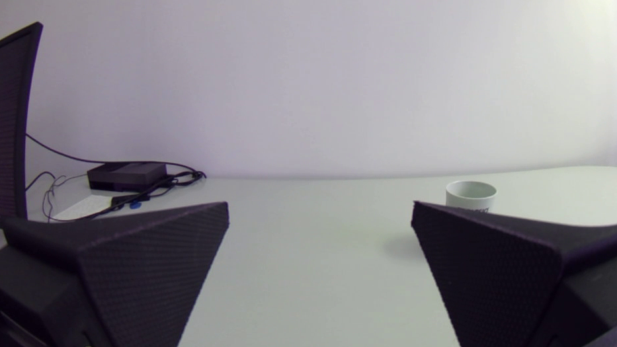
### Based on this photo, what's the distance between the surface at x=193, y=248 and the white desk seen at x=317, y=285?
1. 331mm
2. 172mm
1

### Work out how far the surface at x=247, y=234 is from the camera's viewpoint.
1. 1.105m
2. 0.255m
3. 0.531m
3

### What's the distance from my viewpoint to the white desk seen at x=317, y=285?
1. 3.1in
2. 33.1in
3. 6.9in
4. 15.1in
4

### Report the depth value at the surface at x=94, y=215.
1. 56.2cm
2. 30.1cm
1

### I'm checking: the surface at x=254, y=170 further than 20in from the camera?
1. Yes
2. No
1

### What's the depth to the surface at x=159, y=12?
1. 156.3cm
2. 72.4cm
2

